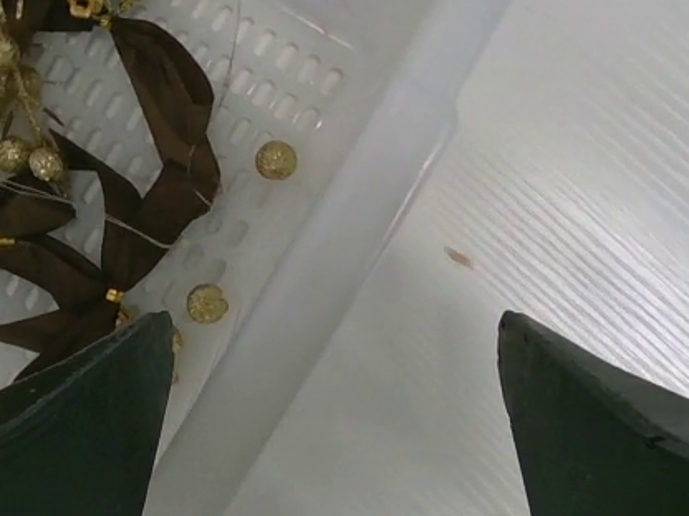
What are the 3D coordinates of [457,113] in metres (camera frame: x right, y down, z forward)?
(0.039, -0.051, 0.226)

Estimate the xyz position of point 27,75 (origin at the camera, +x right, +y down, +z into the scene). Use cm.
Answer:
(-11.1, -6.4, 22.4)

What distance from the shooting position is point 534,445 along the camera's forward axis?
12.5 centimetres

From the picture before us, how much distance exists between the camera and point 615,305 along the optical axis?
0.219 metres

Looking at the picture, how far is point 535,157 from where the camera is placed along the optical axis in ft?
0.731

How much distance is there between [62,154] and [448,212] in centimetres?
13.8

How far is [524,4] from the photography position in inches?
8.83

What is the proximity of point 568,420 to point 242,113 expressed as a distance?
0.171 metres

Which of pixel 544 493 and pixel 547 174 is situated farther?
pixel 547 174

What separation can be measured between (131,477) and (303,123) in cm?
14.7

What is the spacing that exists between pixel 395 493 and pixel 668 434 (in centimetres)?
16.2

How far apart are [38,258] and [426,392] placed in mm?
140

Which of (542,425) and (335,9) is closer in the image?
(542,425)

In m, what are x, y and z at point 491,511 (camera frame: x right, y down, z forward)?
(0.051, 0.088, 0.224)

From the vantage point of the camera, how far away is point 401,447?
228 millimetres

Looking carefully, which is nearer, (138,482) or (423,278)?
(138,482)

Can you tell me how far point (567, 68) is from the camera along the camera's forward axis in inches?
8.73

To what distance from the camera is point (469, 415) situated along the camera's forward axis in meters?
0.225

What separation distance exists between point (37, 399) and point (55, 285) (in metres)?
0.135

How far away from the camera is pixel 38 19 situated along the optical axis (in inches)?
8.64

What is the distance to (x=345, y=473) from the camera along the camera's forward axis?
0.757ft
